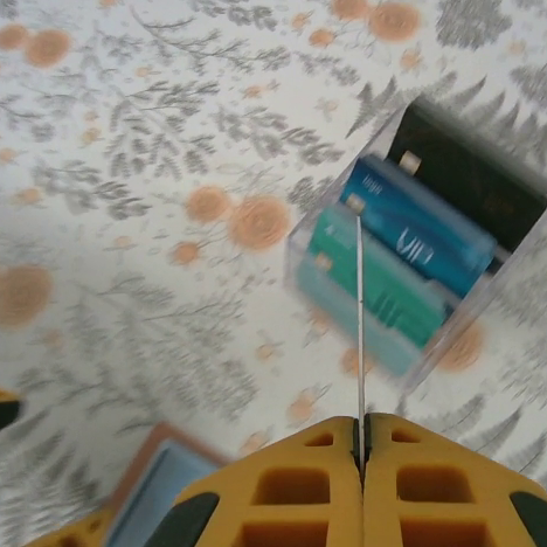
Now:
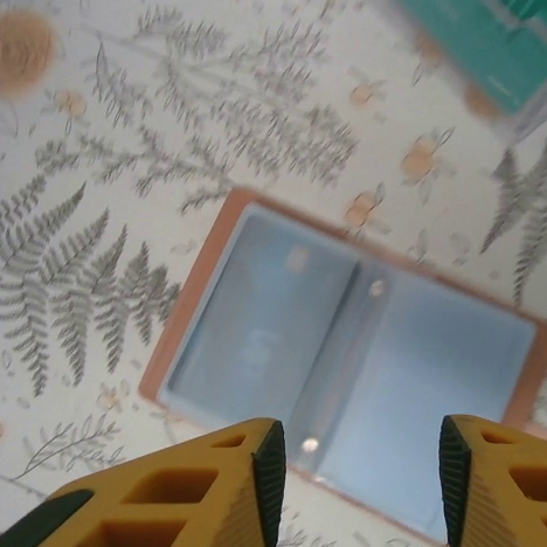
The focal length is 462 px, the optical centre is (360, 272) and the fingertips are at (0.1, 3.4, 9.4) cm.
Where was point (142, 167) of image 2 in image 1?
[94, 395]
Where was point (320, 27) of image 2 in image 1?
[242, 297]
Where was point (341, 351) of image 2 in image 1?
out of view
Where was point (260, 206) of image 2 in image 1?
[175, 440]
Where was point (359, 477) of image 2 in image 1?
out of view
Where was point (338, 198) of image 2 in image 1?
[237, 434]
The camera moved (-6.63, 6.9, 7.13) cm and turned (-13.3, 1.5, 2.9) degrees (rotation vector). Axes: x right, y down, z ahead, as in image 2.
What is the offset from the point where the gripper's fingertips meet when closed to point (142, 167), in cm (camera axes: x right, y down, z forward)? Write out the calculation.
Match in image 1: (94, 395)
Lens distortion: small
Without the rotation = (94, 395) rotated by (13.3, -1.5, -2.9) degrees = (92, 299)
Shift in y = 299 - 167 = 132 px
Pixels from centre = 299 - 272 = 27 px
Depth = (focal length * move down - pixels from centre * move ahead) / shift = (462 * 6.9 - 27 * 7.13) / 132 = (3187.8 - 192.51) / 132 = 2995.29 / 132 = 22.7 cm
Right of the camera = (x - centre x) * depth / focal length = (142 - 360) * 22.7 / 462 = -10.7 cm
Down from the camera = (y - centre y) * depth / focal length = (167 - 272) * 22.7 / 462 = -5.2 cm
From the fingertips = (right, down, depth) - fingertips = (-10.7, -5.2, 22.7) - (0.1, 3.4, 9.4) = (-10.8, -8.6, 13.3) cm
Between the fingers? no
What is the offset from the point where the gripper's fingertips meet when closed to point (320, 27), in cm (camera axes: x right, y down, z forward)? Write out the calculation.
Match in image 1: (242, 297)
Lens distortion: small
Without the rotation = (242, 297) rotated by (13.3, -1.5, -2.9) degrees = (226, 195)
Shift in y = 195 - 27 = 168 px
Pixels from centre = 195 - 272 = -77 px
Depth = (focal length * move down - pixels from centre * move ahead) / shift = (462 * 6.9 - (-77) * 7.13) / 168 = (3187.8 - (-549.01)) / 168 = 3736.81 / 168 = 22.2 cm
Right of the camera = (x - centre x) * depth / focal length = (320 - 360) * 22.2 / 462 = -1.9 cm
Down from the camera = (y - centre y) * depth / focal length = (27 - 272) * 22.2 / 462 = -11.8 cm
From the fingertips = (right, down, depth) - fingertips = (-1.9, -11.8, 22.2) - (0.1, 3.4, 9.4) = (-2.0, -15.2, 12.8) cm
Between the fingers? no
